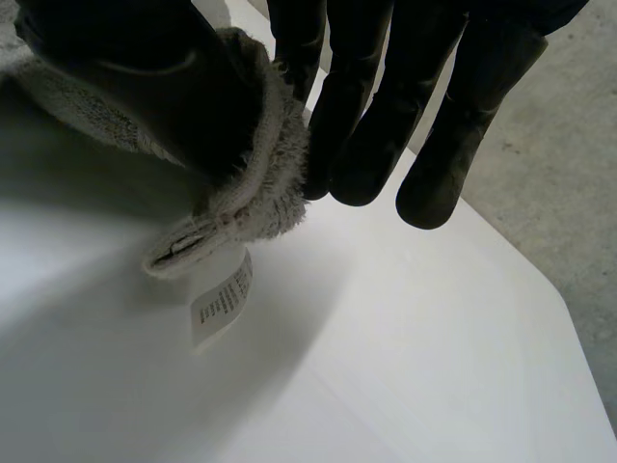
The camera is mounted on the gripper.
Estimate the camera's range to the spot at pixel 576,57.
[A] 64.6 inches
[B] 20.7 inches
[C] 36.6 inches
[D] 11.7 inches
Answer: [B] 20.7 inches
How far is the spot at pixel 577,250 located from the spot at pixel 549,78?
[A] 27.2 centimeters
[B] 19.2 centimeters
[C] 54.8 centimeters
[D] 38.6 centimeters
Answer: [A] 27.2 centimeters
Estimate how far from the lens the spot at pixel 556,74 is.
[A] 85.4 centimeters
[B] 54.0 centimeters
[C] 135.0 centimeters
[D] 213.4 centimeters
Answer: [B] 54.0 centimeters
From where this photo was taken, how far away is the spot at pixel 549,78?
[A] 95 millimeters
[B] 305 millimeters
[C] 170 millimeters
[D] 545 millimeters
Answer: [D] 545 millimeters
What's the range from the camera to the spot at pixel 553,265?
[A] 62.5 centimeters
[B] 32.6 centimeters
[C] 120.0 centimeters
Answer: [A] 62.5 centimeters
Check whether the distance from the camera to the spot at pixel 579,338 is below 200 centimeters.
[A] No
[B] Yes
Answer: [B] Yes
